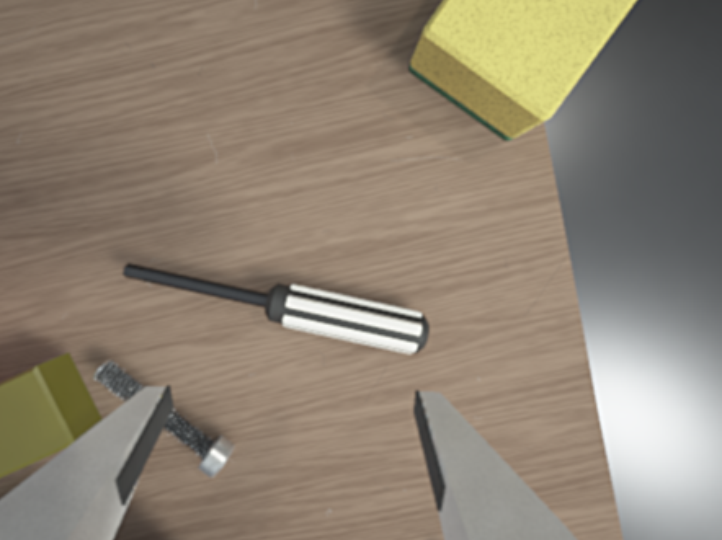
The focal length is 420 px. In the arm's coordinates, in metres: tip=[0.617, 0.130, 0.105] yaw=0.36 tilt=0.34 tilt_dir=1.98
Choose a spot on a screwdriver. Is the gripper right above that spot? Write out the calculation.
Screwdriver: at (309, 310)
Going straight down, the gripper lands at: (312, 329)
Offset right in the picture: about 0.000 m
Offset up in the picture: about 0.013 m
Picture right, in the arm's axes = (cos(yaw), sin(yaw)) = (cos(0.36), sin(0.36)) = (0.936, 0.352)
Picture up, in the arm's axes = (-sin(yaw), cos(yaw)) = (-0.352, 0.936)
Move = offset right * picture right + offset up * picture up = 0.000 * (0.936, 0.352) + 0.013 * (-0.352, 0.936) = (-0.005, 0.012) m
Target = tip + move = (0.617, 0.130) + (-0.005, 0.012) = (0.612, 0.142) m
Distance to move = sqrt((-0.005)^2 + 0.012^2) = 0.013 m
Lined up (within 0.02 m)? 0.013 < 0.02, so yes
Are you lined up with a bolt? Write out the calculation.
Bolt: at (178, 428)
Going straight down, the gripper lands at: (312, 329)
Offset right in the picture: about -0.064 m
Offset up in the picture: about -0.048 m
Picture right, in the arm's axes = (cos(yaw), sin(yaw)) = (cos(0.36), sin(0.36)) = (0.936, 0.352)
Picture up, in the arm's axes = (-sin(yaw), cos(yaw)) = (-0.352, 0.936)
Move = offset right * picture right + offset up * picture up = -0.064 * (0.936, 0.352) + (-0.048) * (-0.352, 0.936) = (-0.043, -0.067) m
Target = tip + move = (0.617, 0.130) + (-0.043, -0.067) = (0.574, 0.063) m
Distance to move = sqrt((-0.043)^2 + (-0.067)^2) = 0.080 m
Lined up (within 0.02 m)? 0.080 >= 0.02, so no
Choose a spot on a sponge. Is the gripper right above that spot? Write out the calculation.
Sponge: at (526, 30)
Going straight down, the gripper lands at: (312, 329)
Offset right in the picture: about 0.085 m
Offset up in the picture: about 0.130 m
Picture right, in the arm's axes = (cos(yaw), sin(yaw)) = (cos(0.36), sin(0.36)) = (0.936, 0.352)
Picture up, in the arm's axes = (-sin(yaw), cos(yaw)) = (-0.352, 0.936)
Move = offset right * picture right + offset up * picture up = 0.085 * (0.936, 0.352) + 0.130 * (-0.352, 0.936) = (0.034, 0.152) m
Target = tip + move = (0.617, 0.130) + (0.034, 0.152) = (0.651, 0.282) m
Distance to move = sqrt(0.034^2 + 0.152^2) = 0.156 m
Lined up (within 0.02 m)? 0.156 >= 0.02, so no
